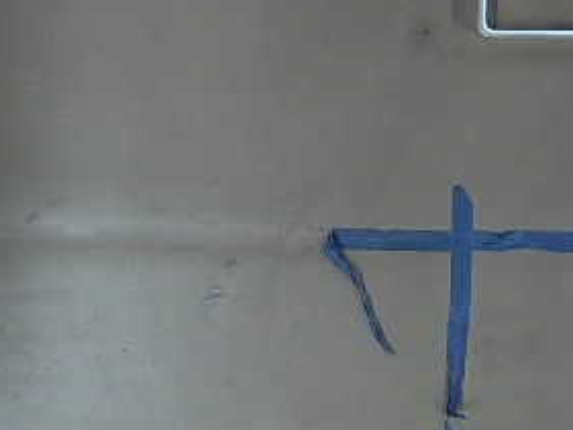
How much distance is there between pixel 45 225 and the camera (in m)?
0.460

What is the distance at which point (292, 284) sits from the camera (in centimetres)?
45.4

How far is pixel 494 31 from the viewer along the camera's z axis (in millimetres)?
437

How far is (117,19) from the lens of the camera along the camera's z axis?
0.451 m

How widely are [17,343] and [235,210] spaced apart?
0.124 metres

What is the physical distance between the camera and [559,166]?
0.442 meters

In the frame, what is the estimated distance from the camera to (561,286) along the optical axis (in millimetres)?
446

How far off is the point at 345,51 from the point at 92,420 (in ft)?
0.710

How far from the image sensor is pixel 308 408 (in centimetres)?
45.8

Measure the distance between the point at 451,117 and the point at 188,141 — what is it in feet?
0.412

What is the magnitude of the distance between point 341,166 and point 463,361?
0.111 metres

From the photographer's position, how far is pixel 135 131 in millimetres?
454

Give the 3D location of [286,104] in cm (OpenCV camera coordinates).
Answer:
(0.0, -5.2, 44.8)

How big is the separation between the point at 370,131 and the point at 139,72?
4.46 inches

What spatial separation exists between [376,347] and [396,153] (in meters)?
0.094

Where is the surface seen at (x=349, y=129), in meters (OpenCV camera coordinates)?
(0.030, -0.041, 0.447)

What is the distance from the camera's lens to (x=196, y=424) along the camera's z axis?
46.2 centimetres

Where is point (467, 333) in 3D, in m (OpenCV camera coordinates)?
(0.087, 0.057, 0.450)
